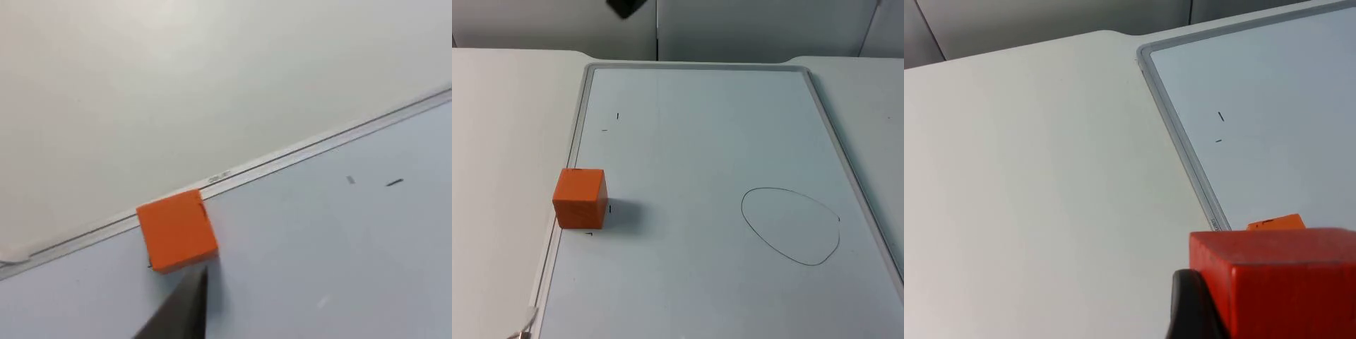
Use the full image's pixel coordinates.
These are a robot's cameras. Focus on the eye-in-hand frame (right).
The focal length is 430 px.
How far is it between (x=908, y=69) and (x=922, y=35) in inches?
2.38

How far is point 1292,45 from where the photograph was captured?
599 millimetres

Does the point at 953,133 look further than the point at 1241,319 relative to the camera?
Yes

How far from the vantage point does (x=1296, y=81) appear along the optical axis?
56.2 centimetres

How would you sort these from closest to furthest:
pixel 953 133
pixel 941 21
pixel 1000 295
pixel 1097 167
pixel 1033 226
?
1. pixel 1000 295
2. pixel 1033 226
3. pixel 1097 167
4. pixel 953 133
5. pixel 941 21

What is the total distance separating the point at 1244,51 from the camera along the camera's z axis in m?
0.595

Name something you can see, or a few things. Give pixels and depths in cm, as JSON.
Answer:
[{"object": "red-orange cube", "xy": [1278, 271], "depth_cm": 9.8}]

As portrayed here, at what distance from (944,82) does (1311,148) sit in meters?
0.476

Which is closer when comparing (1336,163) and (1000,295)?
(1000,295)

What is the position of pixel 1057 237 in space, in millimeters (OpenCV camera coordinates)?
(-79, 63, 458)

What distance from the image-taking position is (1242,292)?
0.098 meters

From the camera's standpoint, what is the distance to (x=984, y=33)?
64.8 cm

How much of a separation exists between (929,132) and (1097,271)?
0.924 ft

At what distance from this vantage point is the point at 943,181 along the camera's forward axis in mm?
500

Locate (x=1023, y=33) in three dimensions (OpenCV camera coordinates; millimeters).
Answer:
(-166, -219, 663)

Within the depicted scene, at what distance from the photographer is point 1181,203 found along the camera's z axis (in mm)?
476

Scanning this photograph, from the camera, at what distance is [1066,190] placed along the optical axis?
1.603 feet

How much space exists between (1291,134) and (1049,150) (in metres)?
0.288
